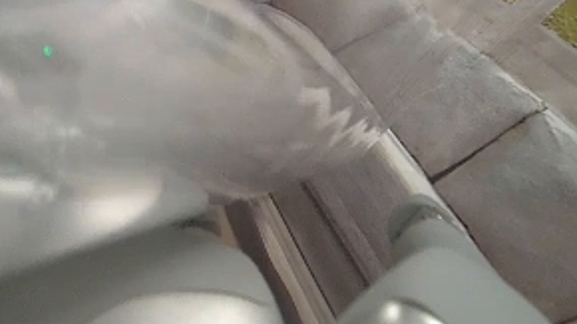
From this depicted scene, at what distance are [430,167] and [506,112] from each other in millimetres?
103

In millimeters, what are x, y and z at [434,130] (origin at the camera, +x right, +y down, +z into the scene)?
(165, -39, 581)

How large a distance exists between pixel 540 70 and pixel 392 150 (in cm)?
18.2

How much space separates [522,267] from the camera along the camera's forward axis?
51.5 cm

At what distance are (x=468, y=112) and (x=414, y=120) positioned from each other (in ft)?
0.194

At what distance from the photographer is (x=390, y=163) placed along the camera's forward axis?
0.557 metres

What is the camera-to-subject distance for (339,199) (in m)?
0.555

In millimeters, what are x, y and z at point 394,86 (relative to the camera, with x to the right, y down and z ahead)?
(128, -92, 603)

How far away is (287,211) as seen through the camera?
0.577 metres

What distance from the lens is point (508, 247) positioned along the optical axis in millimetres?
523

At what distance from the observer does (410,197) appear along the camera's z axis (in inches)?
21.51

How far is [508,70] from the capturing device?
590mm

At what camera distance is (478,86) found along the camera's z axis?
23.44 inches

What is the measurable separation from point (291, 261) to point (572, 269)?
0.264 m

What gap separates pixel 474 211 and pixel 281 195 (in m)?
0.208

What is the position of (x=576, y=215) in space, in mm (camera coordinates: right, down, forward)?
(270, 43, 523)

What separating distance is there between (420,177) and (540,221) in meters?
0.111

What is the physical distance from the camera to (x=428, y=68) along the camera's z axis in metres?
0.612
